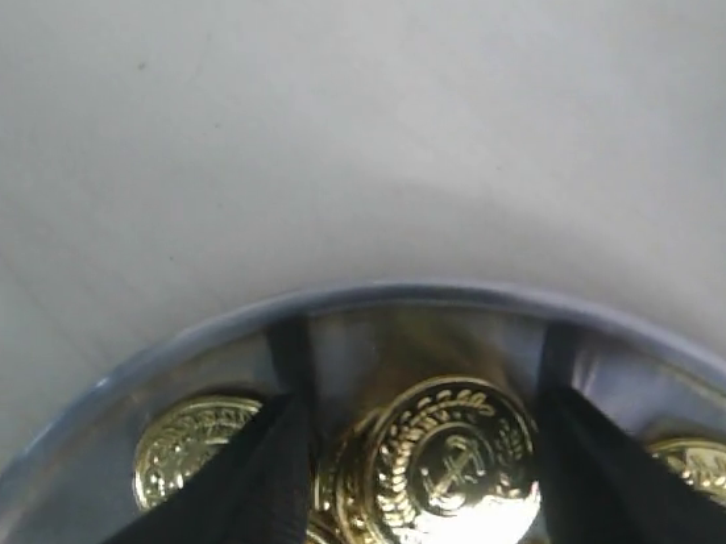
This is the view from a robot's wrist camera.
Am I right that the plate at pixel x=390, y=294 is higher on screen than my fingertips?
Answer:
yes
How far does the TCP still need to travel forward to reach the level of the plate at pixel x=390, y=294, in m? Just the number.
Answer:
0.012
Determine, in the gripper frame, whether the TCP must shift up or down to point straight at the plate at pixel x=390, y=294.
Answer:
up
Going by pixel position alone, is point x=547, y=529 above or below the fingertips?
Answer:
below
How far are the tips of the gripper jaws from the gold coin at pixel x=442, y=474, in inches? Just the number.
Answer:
0.3
